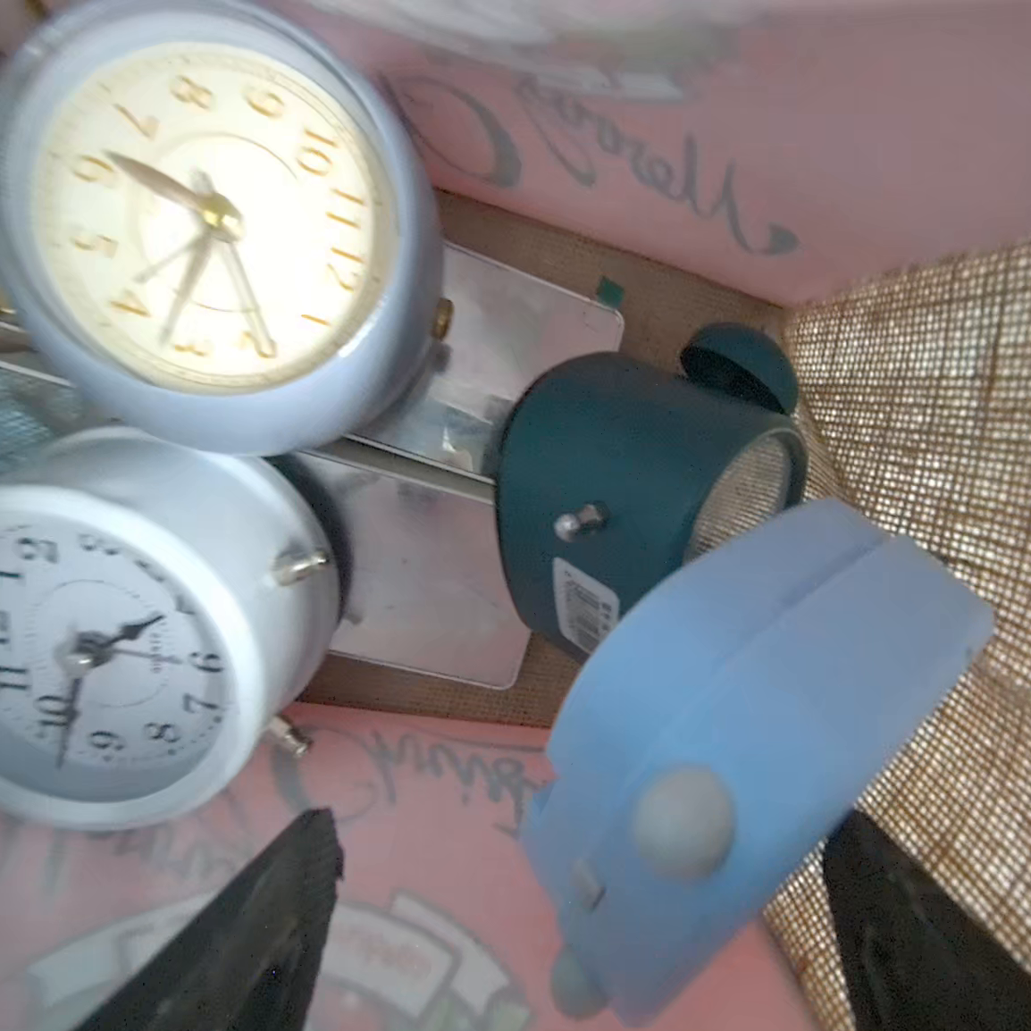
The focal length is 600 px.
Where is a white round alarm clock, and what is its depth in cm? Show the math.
Position in the image: (102, 605)
Endpoints: (25, 466), (195, 806)
Size in pixels = √((195 - 25)² + (806 - 466)²) = 380 px
Real size ≈ 8.1 cm
Depth = focal length · real size / size in pixels = 600 · 8.1 / 380 = 12.8 cm
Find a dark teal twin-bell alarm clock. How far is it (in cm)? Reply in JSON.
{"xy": [607, 478], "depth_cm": 13.3}
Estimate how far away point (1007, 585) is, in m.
0.12
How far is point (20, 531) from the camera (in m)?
0.13
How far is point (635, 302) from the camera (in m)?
0.20
